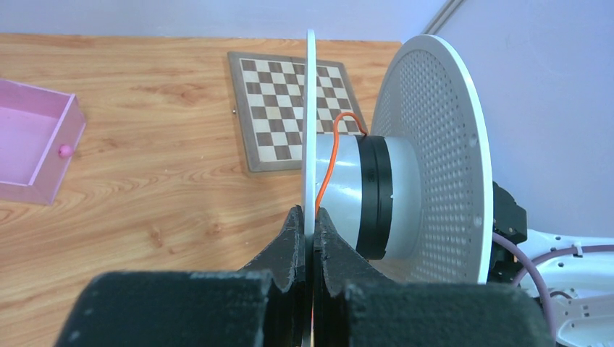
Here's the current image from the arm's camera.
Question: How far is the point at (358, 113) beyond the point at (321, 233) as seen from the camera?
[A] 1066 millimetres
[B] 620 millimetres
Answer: B

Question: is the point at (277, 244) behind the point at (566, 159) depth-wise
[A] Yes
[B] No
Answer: B

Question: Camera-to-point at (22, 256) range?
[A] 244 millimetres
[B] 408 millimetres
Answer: B

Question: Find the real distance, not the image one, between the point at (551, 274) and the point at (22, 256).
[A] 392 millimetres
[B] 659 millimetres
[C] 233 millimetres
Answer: B

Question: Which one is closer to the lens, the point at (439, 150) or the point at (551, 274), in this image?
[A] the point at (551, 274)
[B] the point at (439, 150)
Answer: B

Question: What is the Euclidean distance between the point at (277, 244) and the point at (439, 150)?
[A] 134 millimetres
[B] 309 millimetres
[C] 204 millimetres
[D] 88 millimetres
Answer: D

